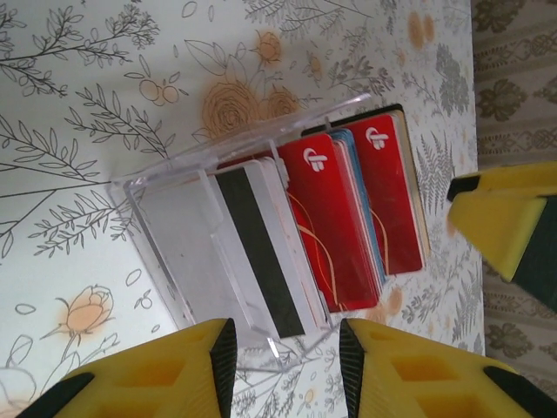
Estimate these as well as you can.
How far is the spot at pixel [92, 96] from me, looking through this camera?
~0.138 metres.
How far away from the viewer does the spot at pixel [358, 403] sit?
~0.074 metres.
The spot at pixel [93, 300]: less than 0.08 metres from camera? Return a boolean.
False
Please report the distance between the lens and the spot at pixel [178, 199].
~0.140 metres.
